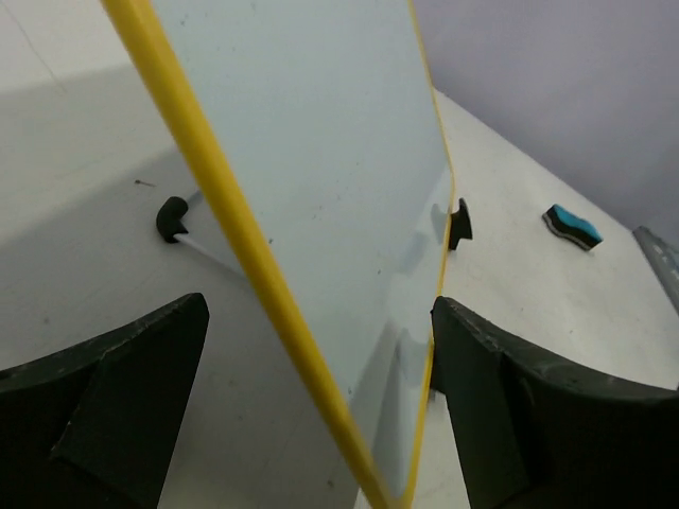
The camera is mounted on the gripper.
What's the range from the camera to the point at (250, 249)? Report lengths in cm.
About 8.5 cm from the camera.
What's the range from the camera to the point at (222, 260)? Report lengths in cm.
About 19.7 cm from the camera.
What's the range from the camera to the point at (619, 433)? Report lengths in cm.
About 4.6 cm from the camera.
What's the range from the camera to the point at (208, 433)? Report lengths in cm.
About 14.5 cm from the camera.
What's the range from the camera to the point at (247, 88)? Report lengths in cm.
About 9.1 cm from the camera.
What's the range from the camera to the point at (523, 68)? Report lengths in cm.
About 67.9 cm from the camera.
